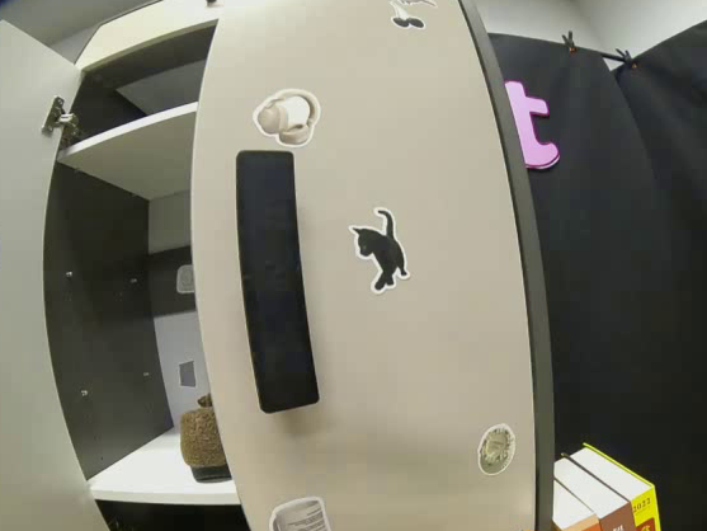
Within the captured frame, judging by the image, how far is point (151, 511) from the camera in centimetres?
45.4

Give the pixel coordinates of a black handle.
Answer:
(276,281)

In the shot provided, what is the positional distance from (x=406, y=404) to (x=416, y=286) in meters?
0.095

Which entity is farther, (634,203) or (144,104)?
(634,203)

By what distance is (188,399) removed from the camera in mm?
643

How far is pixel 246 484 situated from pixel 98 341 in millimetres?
398

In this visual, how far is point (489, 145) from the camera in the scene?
347 mm

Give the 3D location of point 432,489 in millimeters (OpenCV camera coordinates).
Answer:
(57, 190, 258)

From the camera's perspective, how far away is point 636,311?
769mm

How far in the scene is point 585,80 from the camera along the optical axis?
3.062ft

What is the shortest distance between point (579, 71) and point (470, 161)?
99.9cm

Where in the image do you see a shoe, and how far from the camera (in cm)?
(206, 441), 36.8 cm

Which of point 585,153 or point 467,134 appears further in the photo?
point 585,153

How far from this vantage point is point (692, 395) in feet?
2.238

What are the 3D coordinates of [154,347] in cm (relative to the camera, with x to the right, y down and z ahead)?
(-35.2, 14.1, 63.6)

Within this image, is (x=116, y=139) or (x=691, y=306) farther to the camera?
(x=691, y=306)

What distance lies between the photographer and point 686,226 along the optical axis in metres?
0.765

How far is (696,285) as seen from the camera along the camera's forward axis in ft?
2.386

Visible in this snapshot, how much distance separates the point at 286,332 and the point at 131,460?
1.432 feet
